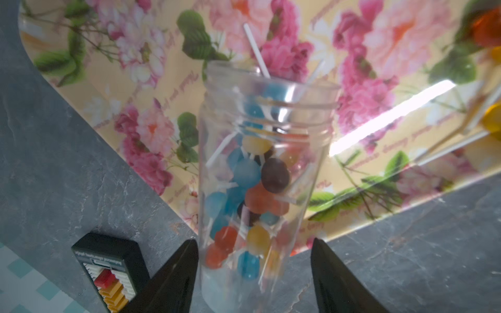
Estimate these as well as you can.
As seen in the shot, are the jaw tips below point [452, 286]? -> No
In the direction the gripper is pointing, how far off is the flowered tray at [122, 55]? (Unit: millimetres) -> 55 millimetres
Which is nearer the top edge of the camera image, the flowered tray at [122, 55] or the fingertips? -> The flowered tray at [122, 55]
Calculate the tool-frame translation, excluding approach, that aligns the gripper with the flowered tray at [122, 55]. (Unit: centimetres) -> Left by 7.8 centimetres and up by 8.9 centimetres
